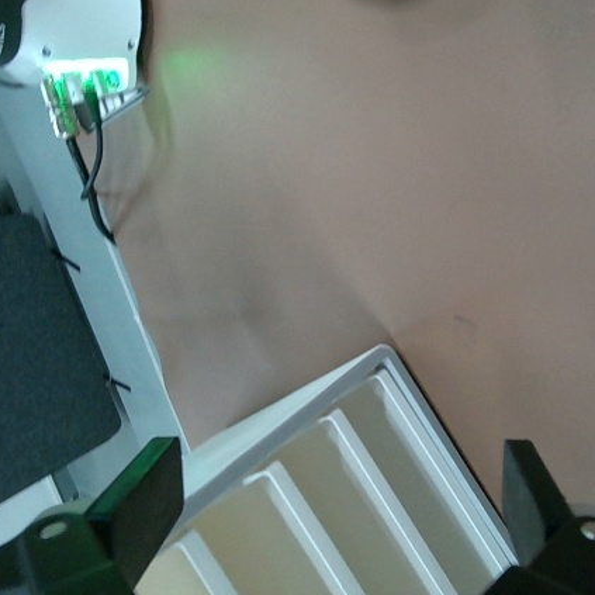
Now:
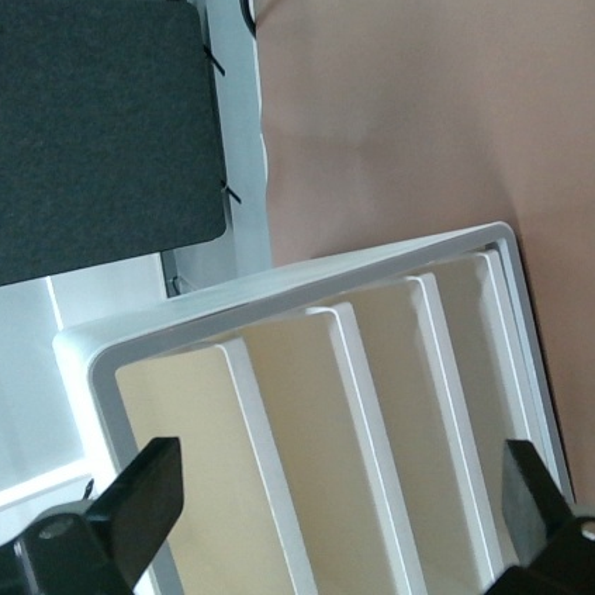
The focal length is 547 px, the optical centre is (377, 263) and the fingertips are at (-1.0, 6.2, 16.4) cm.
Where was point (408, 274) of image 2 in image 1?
[320, 417]
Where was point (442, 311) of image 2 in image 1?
[357, 437]
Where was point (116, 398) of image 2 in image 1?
out of view
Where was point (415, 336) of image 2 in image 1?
[343, 467]
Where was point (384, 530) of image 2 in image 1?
out of view
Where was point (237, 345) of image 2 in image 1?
[192, 538]
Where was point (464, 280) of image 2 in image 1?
[367, 403]
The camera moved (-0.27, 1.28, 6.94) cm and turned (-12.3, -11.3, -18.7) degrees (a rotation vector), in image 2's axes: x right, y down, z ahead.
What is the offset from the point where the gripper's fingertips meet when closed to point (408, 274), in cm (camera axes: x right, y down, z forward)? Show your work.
Match in image 1: (320, 417)
Lens distortion: small
With the camera's turn undone = (320, 417) rotated by (12.3, 11.3, 18.7) degrees = (401, 289)
Parallax in y = 289 - 274 = 15 px
Pixels from centre = 289 - 263 = 26 px
Depth = (focal length · move down - pixels from centre · move ahead) / parallax = (547 · 1.28 - 26 · 6.94) / 15 = (700.16 - 180.44) / 15 = 519.72 / 15 = 34.6 cm
Right of the camera = (x - centre x) · depth / focal length = (408 - 377) · 34.6 / 547 = 2.0 cm
Down from the camera = (y - centre y) · depth / focal length = (274 - 263) · 34.6 / 547 = 0.7 cm
Offset = (right, down, depth) - fingertips = (2.0, 0.7, 34.6) - (-1.0, 6.2, 16.4) = (3.0, -5.5, 18.2) cm
If I closed now, would that point be between the fingertips? no
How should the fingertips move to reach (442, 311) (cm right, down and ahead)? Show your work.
Match in image 1: (357, 437)
Lens distortion: small
With the camera's turn undone = (357, 437) rotated by (12.3, 11.3, 18.7) degrees = (428, 319)
Parallax in x = 428 - 442 = -14 px
Pixels from centre = 428 - 377 = 51 px
Depth = (focal length · move right - pixels from centre · move ahead) / parallax = (547 · (-0.27) - 51 · 6.94) / (-14) = (-147.69 - 353.94) / (-14) = -501.63 / (-14) = 35.8 cm
Right of the camera = (x - centre x) · depth / focal length = (442 - 377) · 35.8 / 547 = 4.3 cm
Down from the camera = (y - centre y) · depth / focal length = (311 - 263) · 35.8 / 547 = 3.1 cm
Offset = (right, down, depth) - fingertips = (4.3, 3.1, 35.8) - (-1.0, 6.2, 16.4) = (5.3, -3.1, 19.4) cm
If I closed now, would that point be between the fingertips? no
